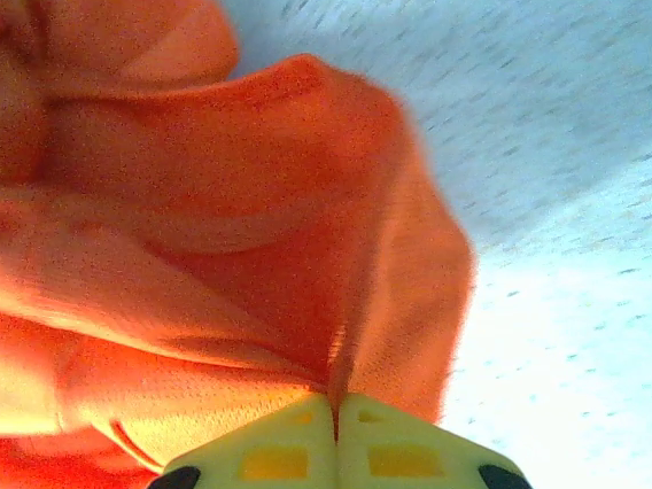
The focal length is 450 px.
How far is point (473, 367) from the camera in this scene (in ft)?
0.61

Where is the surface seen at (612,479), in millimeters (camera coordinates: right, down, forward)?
(116, 95, 177)

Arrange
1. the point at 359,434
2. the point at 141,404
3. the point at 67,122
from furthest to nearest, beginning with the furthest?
the point at 67,122 → the point at 141,404 → the point at 359,434

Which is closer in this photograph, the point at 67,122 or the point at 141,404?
the point at 141,404

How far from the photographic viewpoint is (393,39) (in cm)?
19.2

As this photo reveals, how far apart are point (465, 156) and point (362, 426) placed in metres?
0.14

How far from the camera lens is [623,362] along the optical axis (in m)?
0.18

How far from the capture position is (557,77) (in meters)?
0.18

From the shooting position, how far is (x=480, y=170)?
18.7cm

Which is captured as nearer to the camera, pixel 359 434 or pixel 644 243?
pixel 359 434

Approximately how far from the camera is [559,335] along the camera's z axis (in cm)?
18.1

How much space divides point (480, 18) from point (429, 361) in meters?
0.14

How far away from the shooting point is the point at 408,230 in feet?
0.57

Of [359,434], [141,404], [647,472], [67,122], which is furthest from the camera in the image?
[67,122]

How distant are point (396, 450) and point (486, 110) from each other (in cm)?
15.6

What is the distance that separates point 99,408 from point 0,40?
18.0 centimetres

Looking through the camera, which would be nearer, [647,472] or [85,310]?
[85,310]

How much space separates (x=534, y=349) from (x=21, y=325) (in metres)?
0.20

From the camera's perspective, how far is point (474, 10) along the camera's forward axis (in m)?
0.19

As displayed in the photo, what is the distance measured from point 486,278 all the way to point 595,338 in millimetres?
49

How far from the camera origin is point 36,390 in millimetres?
159

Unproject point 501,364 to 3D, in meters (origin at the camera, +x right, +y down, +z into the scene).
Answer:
(0.073, 0.050, 0.185)

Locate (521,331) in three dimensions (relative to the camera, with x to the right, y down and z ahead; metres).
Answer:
(0.081, 0.036, 0.183)
